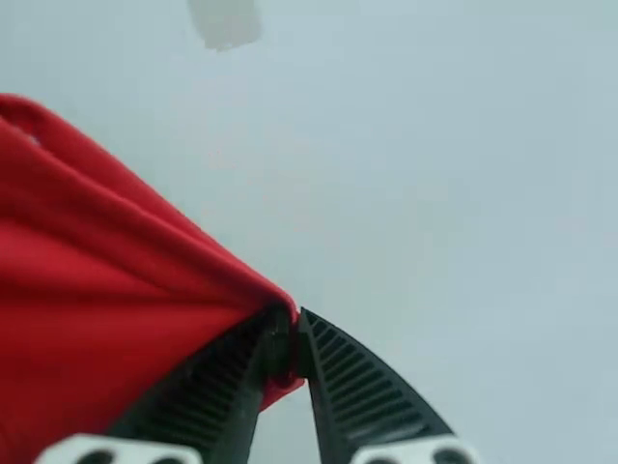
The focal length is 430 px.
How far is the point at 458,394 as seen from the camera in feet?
1.205

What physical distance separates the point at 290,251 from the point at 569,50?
299 millimetres

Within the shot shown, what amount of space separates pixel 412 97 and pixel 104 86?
323mm

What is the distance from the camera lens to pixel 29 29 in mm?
426

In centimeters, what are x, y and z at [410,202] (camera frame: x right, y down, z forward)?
(8.2, -2.7, 38.6)

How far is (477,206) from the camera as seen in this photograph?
14.86 inches

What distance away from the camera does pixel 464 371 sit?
0.367 meters

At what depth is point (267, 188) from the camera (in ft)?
1.364

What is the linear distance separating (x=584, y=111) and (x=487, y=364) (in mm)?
229

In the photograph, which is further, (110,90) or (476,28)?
(110,90)

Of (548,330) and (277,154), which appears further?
(277,154)

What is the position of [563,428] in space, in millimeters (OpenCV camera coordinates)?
(201, 160, 357)

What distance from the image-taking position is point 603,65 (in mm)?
369

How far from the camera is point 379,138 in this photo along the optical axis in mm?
399

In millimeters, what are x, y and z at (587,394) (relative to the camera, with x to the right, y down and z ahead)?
(220, 133, 356)

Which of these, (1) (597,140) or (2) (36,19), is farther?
(2) (36,19)

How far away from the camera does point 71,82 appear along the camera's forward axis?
46.4cm

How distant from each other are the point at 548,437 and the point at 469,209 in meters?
0.197

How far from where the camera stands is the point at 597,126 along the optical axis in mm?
367

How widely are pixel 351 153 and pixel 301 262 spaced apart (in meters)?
0.111

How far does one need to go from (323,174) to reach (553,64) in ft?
0.721
